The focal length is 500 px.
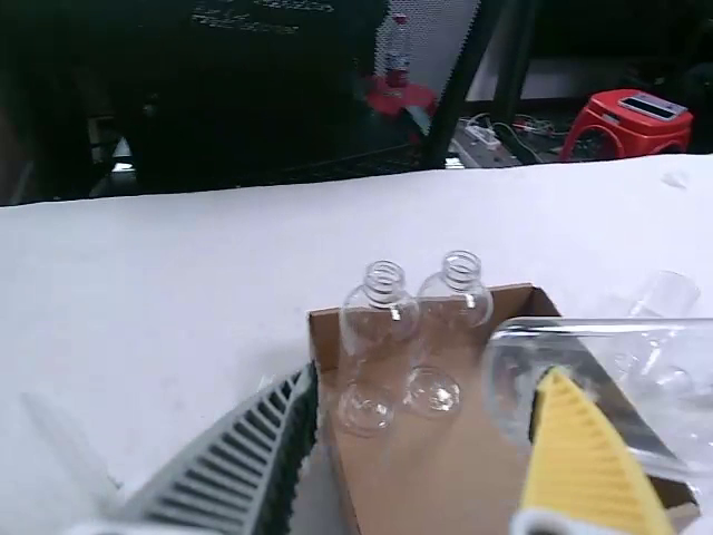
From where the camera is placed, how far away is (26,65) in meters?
1.44

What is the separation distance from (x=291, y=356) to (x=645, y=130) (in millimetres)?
1441

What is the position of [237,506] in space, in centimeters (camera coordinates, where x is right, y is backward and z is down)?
(-1.9, -8.1, 3.8)

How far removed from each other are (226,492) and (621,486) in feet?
0.21

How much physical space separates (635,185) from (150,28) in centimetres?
53.8

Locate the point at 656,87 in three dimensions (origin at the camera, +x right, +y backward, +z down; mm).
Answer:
(1082, -1826, -657)

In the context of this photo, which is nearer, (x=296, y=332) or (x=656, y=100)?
(x=296, y=332)

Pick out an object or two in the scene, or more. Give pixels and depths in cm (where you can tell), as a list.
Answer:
- box (447, 479): 28.2 cm
- held bottle (603, 357)

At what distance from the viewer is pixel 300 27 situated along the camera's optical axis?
1.786ft

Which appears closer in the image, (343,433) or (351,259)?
(343,433)

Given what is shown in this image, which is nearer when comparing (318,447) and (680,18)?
(318,447)

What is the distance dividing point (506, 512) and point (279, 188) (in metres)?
0.35

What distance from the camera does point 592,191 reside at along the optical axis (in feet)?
1.74

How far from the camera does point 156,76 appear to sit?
56.7cm

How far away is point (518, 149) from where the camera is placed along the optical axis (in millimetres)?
2006

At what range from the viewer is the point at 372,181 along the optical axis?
20.45 inches

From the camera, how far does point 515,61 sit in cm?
203.9

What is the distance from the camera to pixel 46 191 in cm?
146.2
